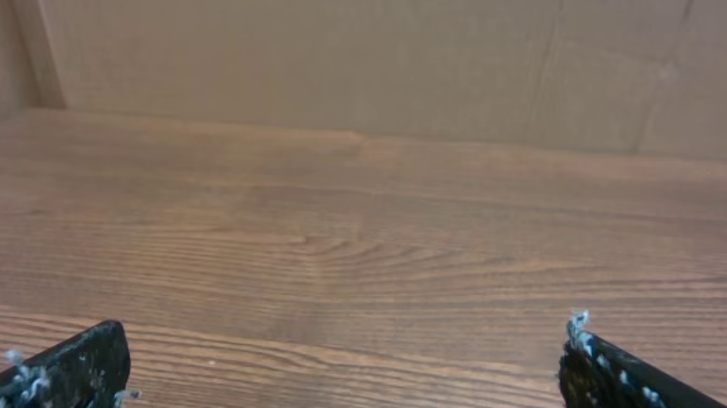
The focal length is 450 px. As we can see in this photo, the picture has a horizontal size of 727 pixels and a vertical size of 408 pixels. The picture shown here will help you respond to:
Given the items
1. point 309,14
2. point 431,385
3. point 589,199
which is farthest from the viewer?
point 309,14

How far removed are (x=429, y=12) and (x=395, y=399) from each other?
1.460ft

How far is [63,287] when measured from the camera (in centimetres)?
33.8

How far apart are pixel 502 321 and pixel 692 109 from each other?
0.450 m

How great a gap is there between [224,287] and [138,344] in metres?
0.073

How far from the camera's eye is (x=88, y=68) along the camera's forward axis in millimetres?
614

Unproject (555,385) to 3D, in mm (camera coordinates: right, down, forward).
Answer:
(123, 116, 289)

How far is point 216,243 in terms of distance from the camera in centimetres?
39.6

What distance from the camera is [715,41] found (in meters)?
0.529

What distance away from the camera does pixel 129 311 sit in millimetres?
322

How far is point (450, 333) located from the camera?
1.056 feet

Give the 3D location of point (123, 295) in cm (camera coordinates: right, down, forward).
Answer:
(-18.3, 7.0, 33.5)

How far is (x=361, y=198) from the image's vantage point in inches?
18.58

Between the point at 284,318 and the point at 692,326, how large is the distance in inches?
11.93

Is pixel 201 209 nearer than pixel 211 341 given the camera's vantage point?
No

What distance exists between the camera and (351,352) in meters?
0.302

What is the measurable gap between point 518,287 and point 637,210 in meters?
0.205

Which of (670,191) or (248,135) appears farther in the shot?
(248,135)

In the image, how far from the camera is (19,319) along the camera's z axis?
0.309 m

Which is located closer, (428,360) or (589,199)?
(428,360)

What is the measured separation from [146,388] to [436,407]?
0.177 m

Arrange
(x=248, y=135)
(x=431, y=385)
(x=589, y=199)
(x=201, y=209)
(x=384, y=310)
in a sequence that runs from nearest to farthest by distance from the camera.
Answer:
(x=431, y=385) → (x=384, y=310) → (x=201, y=209) → (x=589, y=199) → (x=248, y=135)

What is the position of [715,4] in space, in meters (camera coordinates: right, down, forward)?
(0.404, -0.229, 0.509)
